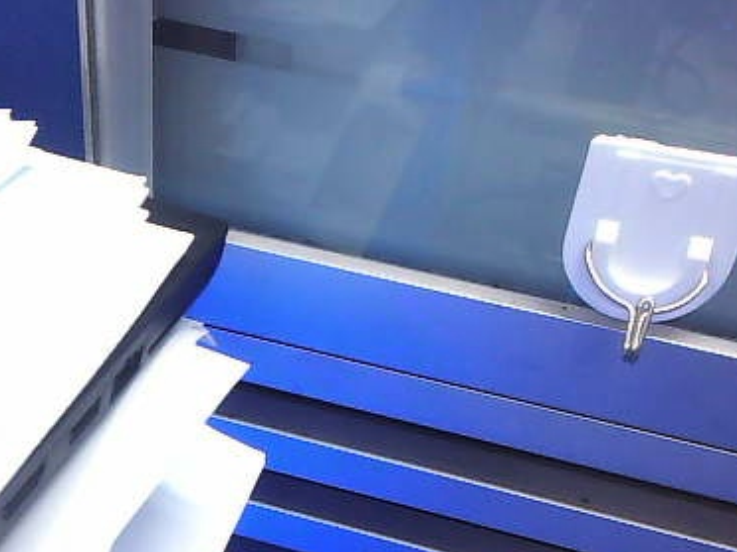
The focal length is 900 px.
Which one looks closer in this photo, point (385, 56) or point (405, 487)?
point (385, 56)

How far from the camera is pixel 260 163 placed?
1.211ft

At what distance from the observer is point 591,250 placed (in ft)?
1.11

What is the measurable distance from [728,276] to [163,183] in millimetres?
226

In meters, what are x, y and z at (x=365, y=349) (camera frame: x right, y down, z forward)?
(-0.001, 0.031, 0.381)

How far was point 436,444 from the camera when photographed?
396mm

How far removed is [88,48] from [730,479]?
30.2cm

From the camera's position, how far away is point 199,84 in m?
0.36

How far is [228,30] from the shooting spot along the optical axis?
34.6 centimetres

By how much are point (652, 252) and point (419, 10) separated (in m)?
0.12

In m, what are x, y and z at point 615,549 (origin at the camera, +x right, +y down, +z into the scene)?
(0.107, 0.119, 0.390)

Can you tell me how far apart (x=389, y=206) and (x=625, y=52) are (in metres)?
0.10

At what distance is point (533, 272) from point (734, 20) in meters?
0.11

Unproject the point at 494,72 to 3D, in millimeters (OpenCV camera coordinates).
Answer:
(45, -73, 334)

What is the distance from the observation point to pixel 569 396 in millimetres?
371

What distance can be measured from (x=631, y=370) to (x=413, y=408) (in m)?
0.09

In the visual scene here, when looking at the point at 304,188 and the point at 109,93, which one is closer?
the point at 109,93

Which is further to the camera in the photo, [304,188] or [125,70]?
[304,188]

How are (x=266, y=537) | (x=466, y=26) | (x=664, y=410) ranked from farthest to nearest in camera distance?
1. (x=266, y=537)
2. (x=664, y=410)
3. (x=466, y=26)

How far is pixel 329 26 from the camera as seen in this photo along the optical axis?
1.111 feet

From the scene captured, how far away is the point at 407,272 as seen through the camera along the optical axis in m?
0.37

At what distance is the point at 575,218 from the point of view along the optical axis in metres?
0.34

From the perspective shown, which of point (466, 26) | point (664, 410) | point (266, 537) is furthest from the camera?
point (266, 537)
